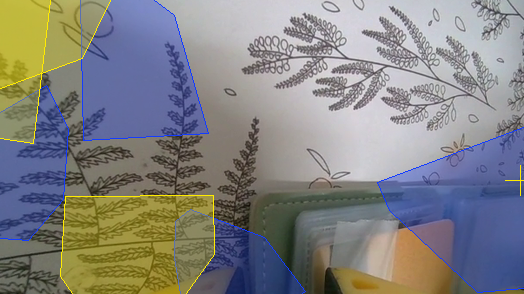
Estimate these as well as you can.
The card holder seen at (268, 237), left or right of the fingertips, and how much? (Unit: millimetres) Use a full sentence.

To be in line with the card holder seen at (268, 237), the fingertips should slide 4 millimetres to the left.

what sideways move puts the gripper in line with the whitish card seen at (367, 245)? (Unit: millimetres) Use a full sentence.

Centering the tool tip on the whitish card seen at (367, 245) calls for a sideways translation of 26 millimetres to the right.

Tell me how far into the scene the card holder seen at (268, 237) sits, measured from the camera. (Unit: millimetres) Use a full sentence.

The card holder seen at (268, 237) is at a depth of 95 millimetres.

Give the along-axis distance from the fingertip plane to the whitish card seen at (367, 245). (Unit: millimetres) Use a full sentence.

Projected onto the approach axis, the distance from the fingertips to the whitish card seen at (367, 245) comes to 16 millimetres.

